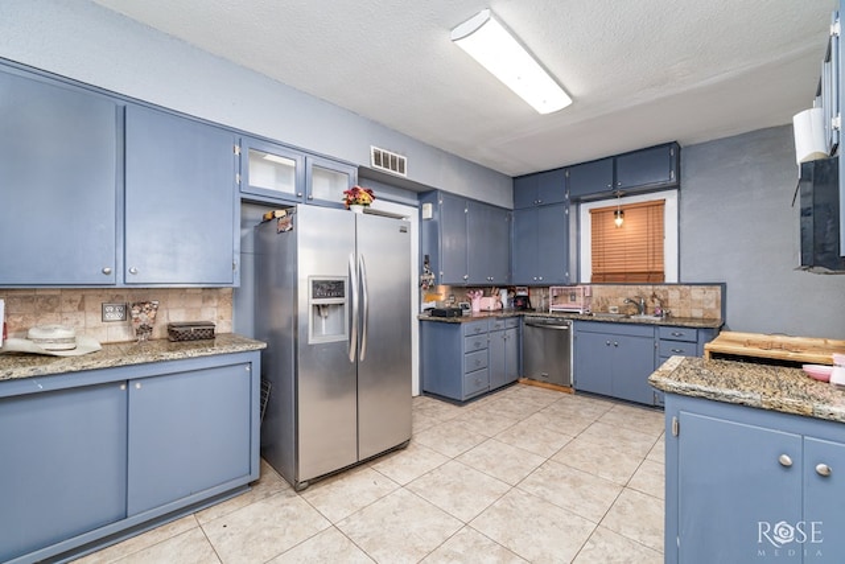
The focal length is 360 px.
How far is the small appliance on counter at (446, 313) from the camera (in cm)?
396.9
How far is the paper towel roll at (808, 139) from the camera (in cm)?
136.2
